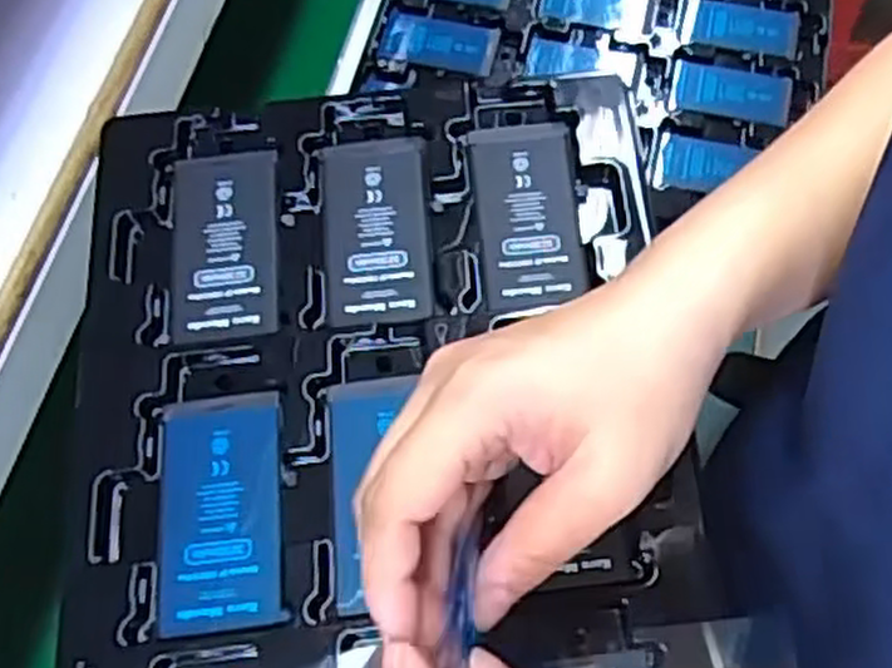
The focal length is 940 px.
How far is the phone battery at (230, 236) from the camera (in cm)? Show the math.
Edge pixels: (221, 154), (224, 344)
Real size ≈ 7.8 cm
Size in pixels = sqrt((224 - 221)^2 + (344 - 154)^2) = 190 px
Depth = focal length * real size / size in pixels = 940 * 7.8 / 190 = 38.6 cm
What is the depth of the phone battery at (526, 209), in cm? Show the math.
Edge pixels: (515, 125), (538, 314)
Real size ≈ 7.9 cm
Size in pixels = sqrt((538 - 515)^2 + (314 - 125)^2) = 190 px
Depth = focal length * real size / size in pixels = 940 * 7.9 / 190 = 39.1 cm
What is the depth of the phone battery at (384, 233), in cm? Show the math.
Edge pixels: (372, 141), (380, 324)
Real size ≈ 7.6 cm
Size in pixels = sqrt((380 - 372)^2 + (324 - 141)^2) = 183 px
Depth = focal length * real size / size in pixels = 940 * 7.6 / 183 = 39.0 cm
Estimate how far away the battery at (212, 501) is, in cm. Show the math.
Edge pixels: (214, 401), (220, 634)
Real size ≈ 8.5 cm
Size in pixels = sqrt((220 - 214)^2 + (634 - 401)^2) = 233 px
Depth = focal length * real size / size in pixels = 940 * 8.5 / 233 = 34.3 cm
